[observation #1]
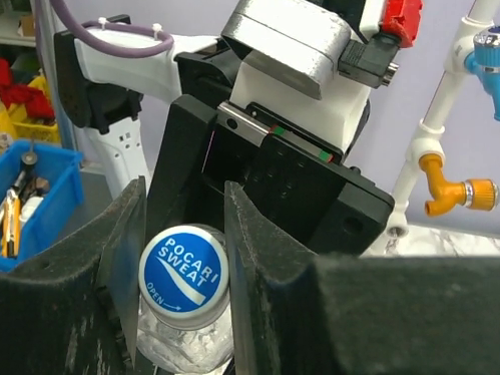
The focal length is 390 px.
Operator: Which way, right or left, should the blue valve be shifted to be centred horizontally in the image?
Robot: Left
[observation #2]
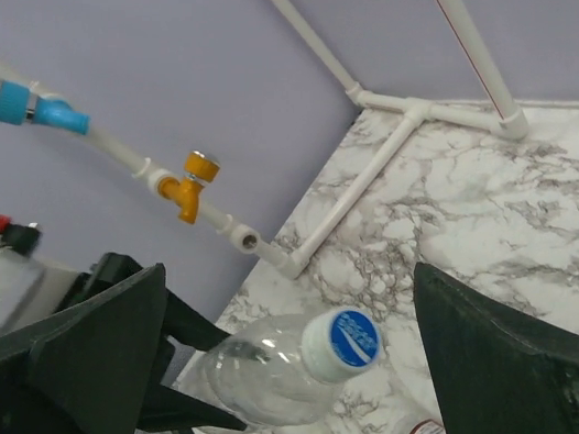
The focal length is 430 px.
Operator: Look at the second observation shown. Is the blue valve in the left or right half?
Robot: Left
